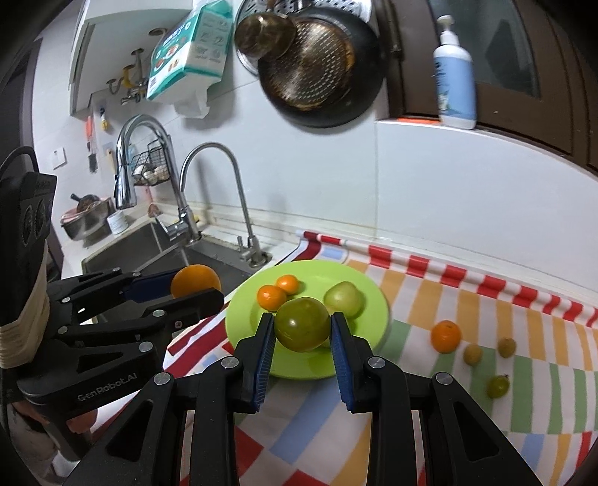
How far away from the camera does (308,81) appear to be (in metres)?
0.267

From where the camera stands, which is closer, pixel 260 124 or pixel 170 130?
pixel 260 124

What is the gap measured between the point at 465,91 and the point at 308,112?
0.243 metres

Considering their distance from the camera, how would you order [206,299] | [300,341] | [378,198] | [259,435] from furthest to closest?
[378,198], [259,435], [206,299], [300,341]

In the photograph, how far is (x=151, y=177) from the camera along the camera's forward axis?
60.9 cm

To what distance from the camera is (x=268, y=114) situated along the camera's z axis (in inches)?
15.13

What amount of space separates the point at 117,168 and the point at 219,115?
26.7 cm

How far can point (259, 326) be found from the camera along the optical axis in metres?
0.104

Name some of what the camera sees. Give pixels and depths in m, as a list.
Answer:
- lone tangerine [446, 336]: 0.222 m

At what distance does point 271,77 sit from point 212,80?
15.3 centimetres

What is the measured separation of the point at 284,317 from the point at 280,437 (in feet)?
0.532

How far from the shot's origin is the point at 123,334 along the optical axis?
0.270 feet

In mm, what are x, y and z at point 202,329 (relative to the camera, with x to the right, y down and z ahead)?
(-149, 108, 307)

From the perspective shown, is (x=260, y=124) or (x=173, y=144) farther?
(x=173, y=144)

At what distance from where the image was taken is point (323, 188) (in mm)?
410

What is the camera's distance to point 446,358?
0.222 m

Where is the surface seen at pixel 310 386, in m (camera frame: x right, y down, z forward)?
(0.009, 0.141, 0.225)

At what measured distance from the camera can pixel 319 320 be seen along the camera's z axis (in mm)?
107
